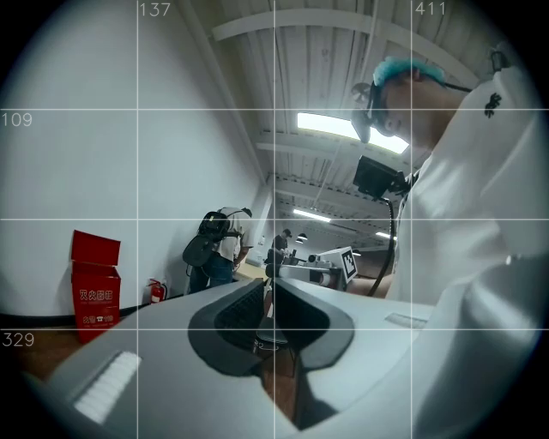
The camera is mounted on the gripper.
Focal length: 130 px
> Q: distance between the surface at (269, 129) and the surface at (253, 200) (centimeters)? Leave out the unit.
120
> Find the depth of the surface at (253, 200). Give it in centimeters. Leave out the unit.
231
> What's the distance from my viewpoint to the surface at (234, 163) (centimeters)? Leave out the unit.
147
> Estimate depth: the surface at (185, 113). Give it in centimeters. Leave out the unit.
68
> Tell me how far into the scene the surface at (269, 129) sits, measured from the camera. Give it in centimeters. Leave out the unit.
151
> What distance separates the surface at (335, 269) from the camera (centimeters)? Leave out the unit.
21
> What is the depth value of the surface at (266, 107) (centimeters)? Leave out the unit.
119
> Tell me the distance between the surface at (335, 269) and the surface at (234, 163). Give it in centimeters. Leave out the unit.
159
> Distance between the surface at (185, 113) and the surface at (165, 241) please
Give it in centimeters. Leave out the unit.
99
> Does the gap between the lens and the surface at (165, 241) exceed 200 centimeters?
No
